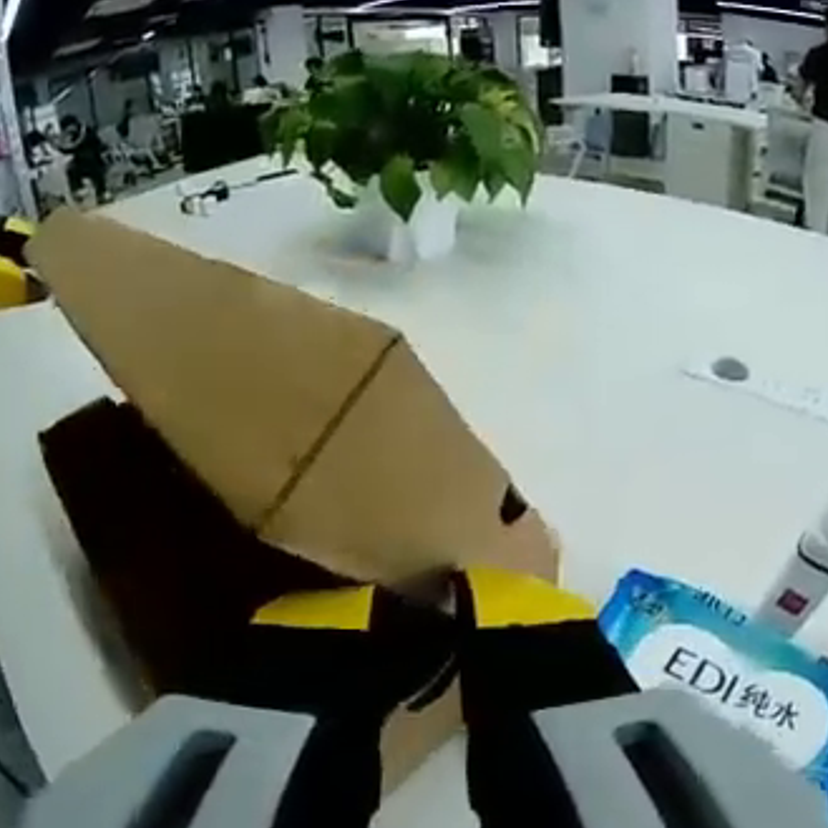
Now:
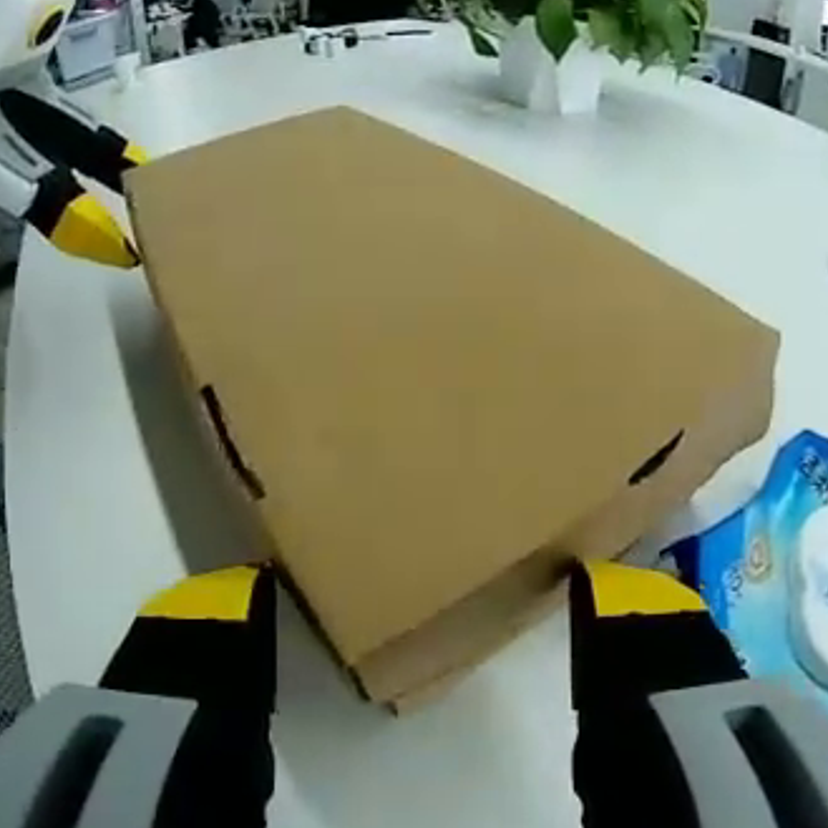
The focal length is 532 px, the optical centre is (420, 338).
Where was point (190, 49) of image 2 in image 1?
[76, 191]
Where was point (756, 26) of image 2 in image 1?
[614, 82]
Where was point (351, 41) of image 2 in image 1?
[222, 195]
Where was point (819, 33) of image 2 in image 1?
[676, 73]
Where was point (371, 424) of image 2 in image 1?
hidden
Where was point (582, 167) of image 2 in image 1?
[441, 322]
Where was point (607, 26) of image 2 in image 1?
[448, 174]
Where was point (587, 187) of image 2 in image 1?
[446, 345]
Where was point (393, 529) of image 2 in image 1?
hidden
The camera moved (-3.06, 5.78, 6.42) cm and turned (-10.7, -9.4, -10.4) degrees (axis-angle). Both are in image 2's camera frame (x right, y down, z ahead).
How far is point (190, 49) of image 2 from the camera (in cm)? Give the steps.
Same point in image 1: (76, 191)
Lens distortion: too large to triangulate
Depth by eye ≈ 470.7 cm
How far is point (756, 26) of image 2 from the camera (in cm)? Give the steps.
Same point in image 1: (614, 82)
Lens distortion: too large to triangulate
Depth by eye ≈ 358.6 cm
